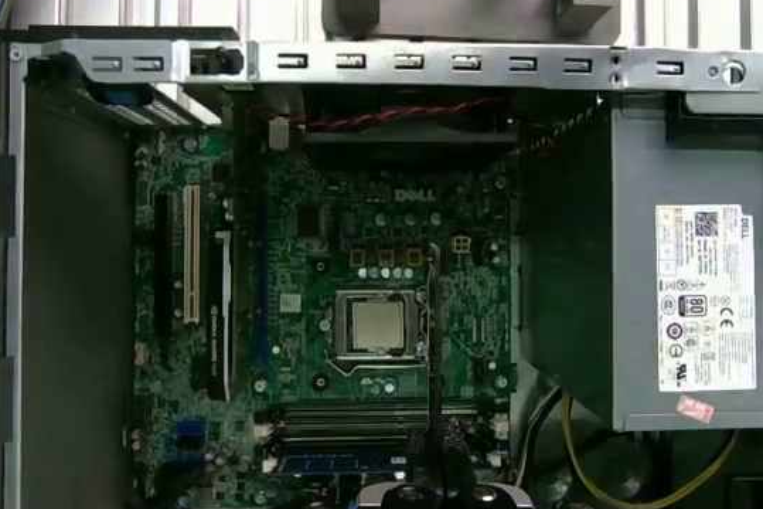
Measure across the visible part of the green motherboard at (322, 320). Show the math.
Actual size ≈ 24.2 cm
Edge pixels: (136, 317), (509, 324)
Size in pixels = √((509 - 136)² + (324 - 317)²) = 373 px
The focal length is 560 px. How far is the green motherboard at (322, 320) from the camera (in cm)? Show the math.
Depth = focal length · actual size / size in pixels = 560 · 24.2 / 373 = 36.3 cm
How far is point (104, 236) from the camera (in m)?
0.316
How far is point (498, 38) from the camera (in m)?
0.384
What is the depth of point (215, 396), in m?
0.295
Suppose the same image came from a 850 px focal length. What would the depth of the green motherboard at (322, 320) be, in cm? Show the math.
Depth = focal length · actual size / size in pixels = 850 · 24.2 / 373 = 55.1 cm
